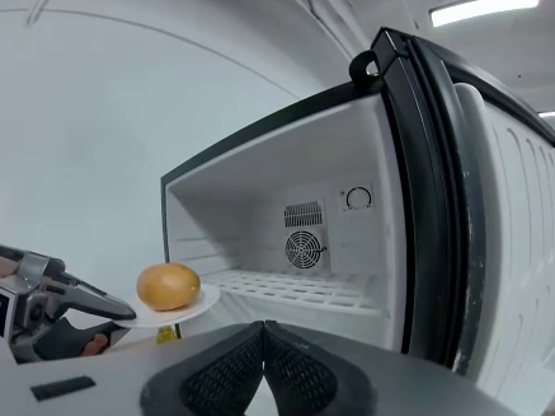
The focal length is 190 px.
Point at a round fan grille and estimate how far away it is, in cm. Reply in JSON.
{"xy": [301, 235], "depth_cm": 39.5}
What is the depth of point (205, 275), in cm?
39.6
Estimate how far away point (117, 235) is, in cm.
53.3
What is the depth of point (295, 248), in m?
0.404
